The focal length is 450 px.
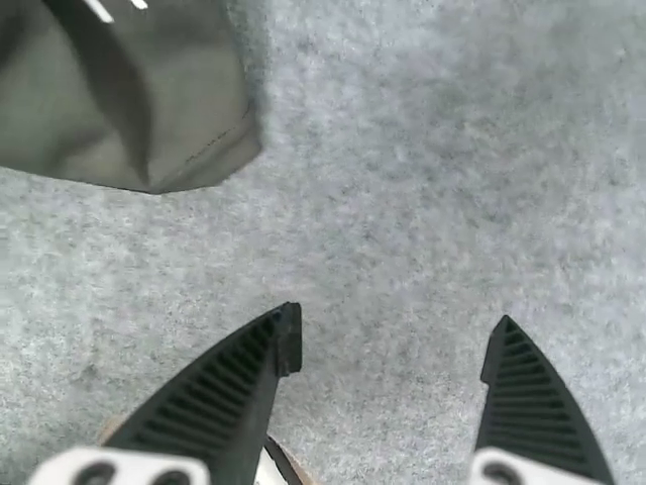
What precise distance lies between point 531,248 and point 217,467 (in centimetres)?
17.8

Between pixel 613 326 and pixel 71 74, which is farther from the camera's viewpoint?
pixel 613 326

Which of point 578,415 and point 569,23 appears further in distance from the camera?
point 569,23

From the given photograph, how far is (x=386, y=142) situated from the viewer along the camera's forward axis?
19.4cm

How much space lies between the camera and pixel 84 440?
0.235 m

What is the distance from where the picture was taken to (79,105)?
0.526 feet

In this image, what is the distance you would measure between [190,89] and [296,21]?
1.93 inches

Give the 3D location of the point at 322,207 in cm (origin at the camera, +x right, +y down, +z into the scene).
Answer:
(-0.5, -1.6, 20.2)

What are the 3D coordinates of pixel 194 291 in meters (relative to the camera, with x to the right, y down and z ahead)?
(-0.065, 0.023, 0.212)

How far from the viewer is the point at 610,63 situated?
18.7 centimetres

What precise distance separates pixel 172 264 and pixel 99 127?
6.7cm

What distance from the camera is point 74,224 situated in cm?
20.0

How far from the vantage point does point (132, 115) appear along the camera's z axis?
0.558 ft

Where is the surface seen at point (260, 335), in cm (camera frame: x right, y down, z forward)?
(-1.8, 2.4, 11.5)

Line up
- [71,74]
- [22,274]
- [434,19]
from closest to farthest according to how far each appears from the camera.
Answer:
[71,74]
[434,19]
[22,274]

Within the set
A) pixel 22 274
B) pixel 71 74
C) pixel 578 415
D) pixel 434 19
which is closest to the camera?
pixel 578 415

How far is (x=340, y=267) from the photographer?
0.211m

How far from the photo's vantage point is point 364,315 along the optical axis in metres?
0.219

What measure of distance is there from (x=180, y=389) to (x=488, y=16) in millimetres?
174

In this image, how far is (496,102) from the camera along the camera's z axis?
0.191m

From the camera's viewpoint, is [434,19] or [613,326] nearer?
[434,19]

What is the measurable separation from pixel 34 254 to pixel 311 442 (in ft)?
0.530

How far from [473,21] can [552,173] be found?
0.239 feet
